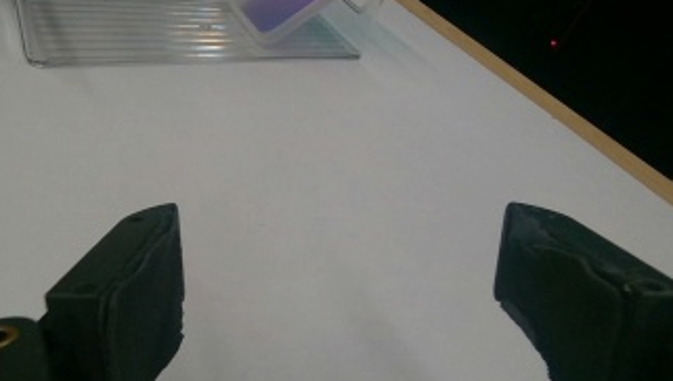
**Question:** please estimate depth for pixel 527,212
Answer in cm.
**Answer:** 9

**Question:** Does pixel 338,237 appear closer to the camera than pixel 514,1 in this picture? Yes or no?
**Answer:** yes

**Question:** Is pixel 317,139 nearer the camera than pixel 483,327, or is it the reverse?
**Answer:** pixel 483,327

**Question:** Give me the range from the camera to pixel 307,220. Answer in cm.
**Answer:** 23

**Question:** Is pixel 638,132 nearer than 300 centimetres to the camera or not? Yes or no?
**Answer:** yes

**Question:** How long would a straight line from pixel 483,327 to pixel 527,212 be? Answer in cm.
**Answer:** 14

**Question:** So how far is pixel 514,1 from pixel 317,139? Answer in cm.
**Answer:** 135

